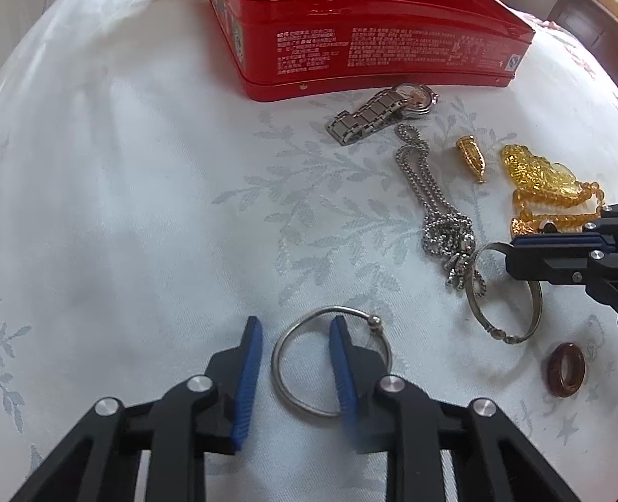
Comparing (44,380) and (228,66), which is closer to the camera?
(44,380)

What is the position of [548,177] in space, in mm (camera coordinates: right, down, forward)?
(168, -52, 165)

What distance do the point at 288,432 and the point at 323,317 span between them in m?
0.049

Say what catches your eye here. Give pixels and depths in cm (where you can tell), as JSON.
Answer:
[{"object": "silver chain", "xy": [436, 203]}, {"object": "plain silver ring bangle", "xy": [289, 385]}, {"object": "brown ring", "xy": [565, 370]}, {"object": "steel watch", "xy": [374, 113], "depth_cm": 16.5}, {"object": "open red tin", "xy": [359, 17], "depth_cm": 13.4}, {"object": "gold pendant", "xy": [470, 158], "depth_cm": 15.9}]

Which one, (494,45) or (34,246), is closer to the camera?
(34,246)

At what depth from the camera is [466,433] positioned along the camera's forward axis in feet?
0.212

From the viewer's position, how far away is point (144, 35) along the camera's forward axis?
0.712ft

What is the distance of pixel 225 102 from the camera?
17.2 centimetres

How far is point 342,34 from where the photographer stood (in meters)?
0.142

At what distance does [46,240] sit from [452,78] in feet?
0.975

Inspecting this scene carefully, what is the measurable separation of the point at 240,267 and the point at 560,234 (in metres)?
0.156

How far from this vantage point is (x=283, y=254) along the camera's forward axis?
0.134 meters

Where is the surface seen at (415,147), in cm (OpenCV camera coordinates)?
(6.2, -5.9, 16.5)

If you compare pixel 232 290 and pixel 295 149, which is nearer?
pixel 232 290

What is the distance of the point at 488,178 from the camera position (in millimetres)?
163

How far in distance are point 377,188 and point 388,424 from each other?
11.3 centimetres

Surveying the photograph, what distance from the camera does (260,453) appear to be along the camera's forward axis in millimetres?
99

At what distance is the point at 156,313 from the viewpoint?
0.119 meters
